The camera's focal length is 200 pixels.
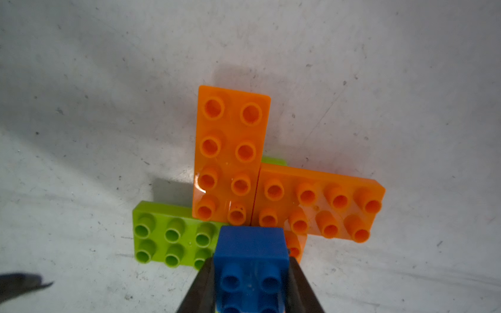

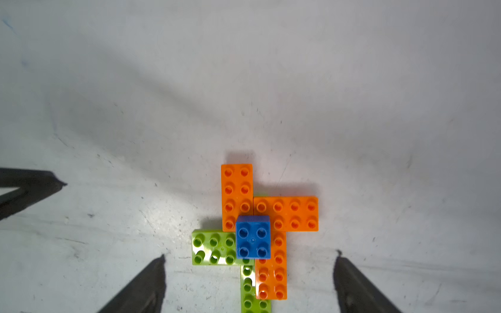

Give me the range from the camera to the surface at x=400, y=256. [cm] 20.8
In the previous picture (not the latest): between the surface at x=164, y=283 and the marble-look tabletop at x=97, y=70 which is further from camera surface at x=164, y=283
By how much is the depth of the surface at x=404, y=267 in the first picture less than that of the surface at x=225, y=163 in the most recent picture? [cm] 6.0
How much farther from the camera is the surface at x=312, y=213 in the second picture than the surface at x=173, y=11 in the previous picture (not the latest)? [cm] 10.0
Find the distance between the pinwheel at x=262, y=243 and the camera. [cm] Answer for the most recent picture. 17.5
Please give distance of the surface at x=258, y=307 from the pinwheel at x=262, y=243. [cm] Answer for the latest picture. 8.0
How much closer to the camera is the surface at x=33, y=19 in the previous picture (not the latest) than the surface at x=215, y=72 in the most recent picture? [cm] 12.1
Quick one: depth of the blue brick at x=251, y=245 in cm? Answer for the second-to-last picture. 8.7
